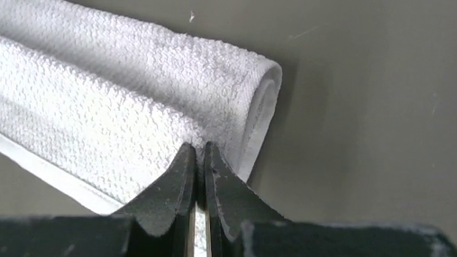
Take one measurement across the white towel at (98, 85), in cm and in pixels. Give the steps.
Actual size ≈ 12.1 cm
Opposite edges: (69, 195), (117, 15)
Size in the image = √((117 − 69)² + (195 − 15)²) = 186 px
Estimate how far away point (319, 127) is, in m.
0.179
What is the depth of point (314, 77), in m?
0.182
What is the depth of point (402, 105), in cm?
16.3
